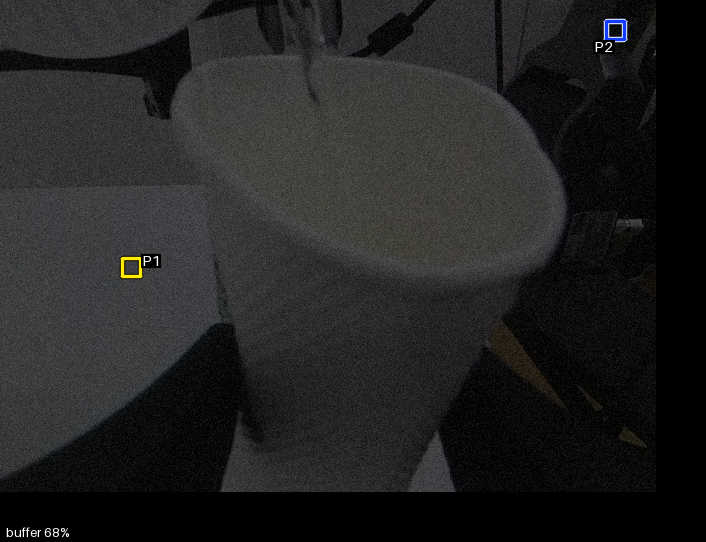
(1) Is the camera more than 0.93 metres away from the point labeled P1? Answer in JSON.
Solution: {"estimate": false}
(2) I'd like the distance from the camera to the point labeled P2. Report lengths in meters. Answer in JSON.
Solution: {"estimate_m": 0.354}
